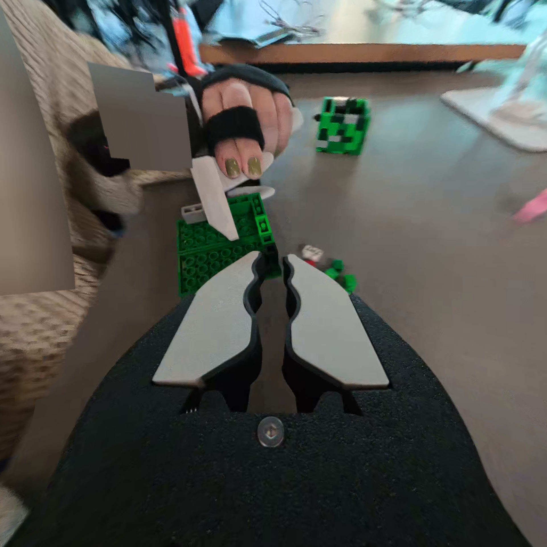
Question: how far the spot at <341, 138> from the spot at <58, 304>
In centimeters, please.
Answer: 38.5 cm

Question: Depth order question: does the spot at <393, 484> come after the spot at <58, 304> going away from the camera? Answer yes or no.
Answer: no

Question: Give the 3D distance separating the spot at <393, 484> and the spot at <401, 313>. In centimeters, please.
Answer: 17.2 cm

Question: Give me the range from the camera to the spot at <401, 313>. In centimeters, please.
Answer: 19.2 cm

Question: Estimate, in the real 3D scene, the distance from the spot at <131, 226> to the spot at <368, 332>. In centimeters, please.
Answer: 27.5 cm

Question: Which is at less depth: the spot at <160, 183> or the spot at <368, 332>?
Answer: the spot at <368, 332>

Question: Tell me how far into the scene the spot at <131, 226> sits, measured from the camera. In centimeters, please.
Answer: 26.0 cm

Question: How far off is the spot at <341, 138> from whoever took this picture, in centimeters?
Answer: 32.2 cm

